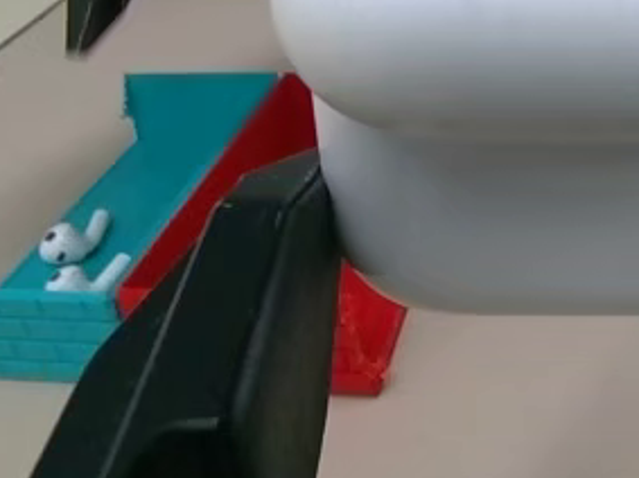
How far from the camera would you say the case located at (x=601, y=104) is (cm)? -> About 6.5 cm.
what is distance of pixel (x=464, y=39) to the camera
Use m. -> Depth: 0.063 m.
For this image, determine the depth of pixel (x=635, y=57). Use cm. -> Looks like 6.1 cm.
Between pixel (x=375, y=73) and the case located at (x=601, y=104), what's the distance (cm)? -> Roughly 1.7 cm in a straight line.
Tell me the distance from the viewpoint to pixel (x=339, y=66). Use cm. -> Pixel (x=339, y=66) sits about 6.7 cm away.
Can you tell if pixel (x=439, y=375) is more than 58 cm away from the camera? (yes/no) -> no
